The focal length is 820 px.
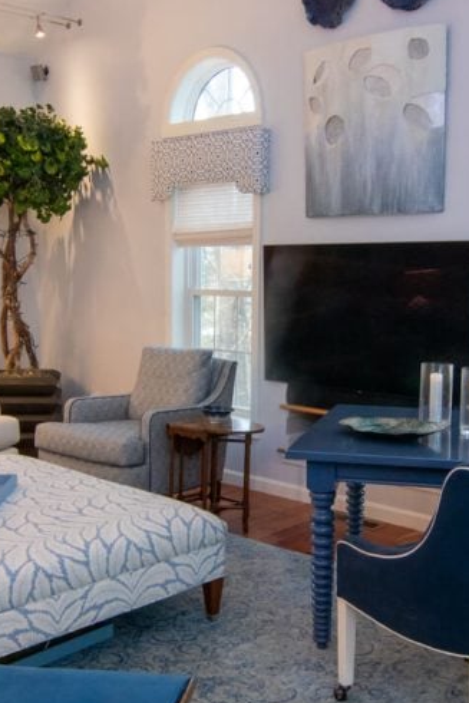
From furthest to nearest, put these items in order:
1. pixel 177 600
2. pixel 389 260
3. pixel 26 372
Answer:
pixel 26 372, pixel 389 260, pixel 177 600

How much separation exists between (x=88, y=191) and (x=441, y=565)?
475cm

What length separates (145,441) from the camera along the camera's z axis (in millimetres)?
4398

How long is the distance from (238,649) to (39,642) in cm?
74

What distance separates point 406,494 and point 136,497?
1742mm

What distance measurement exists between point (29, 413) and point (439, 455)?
3.77 metres

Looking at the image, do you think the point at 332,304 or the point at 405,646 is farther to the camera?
the point at 332,304

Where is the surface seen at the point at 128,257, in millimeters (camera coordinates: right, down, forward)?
(-755, -669, 5909)

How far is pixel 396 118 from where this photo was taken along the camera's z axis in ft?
14.0

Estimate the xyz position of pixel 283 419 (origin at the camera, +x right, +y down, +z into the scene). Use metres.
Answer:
(0.30, 0.42, 4.99)

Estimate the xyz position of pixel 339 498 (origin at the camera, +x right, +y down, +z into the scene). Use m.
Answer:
(0.61, 0.85, 4.69)

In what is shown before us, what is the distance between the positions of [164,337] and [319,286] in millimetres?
1440

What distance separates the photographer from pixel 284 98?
480 cm

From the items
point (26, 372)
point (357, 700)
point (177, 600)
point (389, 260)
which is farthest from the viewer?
point (26, 372)

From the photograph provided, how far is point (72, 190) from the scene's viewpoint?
5.87 m

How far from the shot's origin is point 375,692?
2603 millimetres

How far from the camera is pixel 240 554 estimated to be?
3.89m

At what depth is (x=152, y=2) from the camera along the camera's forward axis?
5583mm

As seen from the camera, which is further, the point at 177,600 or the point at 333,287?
the point at 333,287

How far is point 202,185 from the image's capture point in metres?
5.40

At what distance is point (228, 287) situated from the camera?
5.38 meters

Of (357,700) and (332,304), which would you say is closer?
(357,700)

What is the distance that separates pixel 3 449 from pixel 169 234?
1.78 meters
